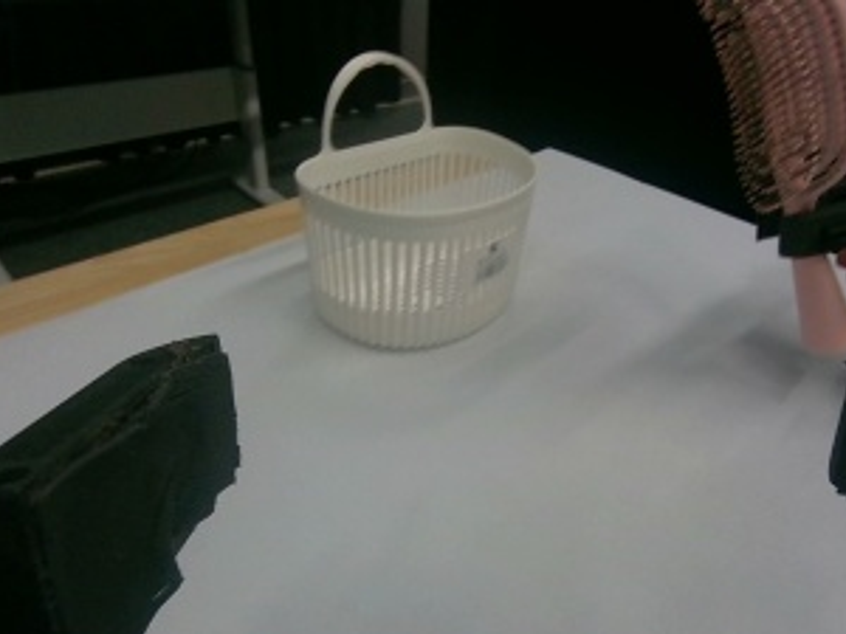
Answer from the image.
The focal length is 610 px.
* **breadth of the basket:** 5.8 in
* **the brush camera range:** 10.9 in
